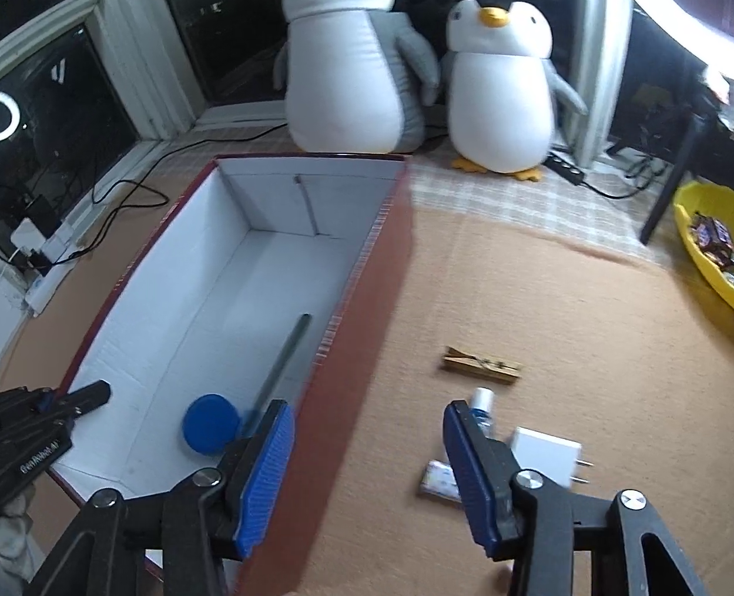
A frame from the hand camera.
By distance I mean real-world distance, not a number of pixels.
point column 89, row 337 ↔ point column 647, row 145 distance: 56.3 cm
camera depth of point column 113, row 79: 46.5 cm
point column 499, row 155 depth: 35.8 cm
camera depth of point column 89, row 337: 21.0 cm
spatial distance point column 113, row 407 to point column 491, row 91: 45.3 cm
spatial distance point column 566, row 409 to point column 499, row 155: 27.1 cm
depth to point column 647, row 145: 29.1 cm
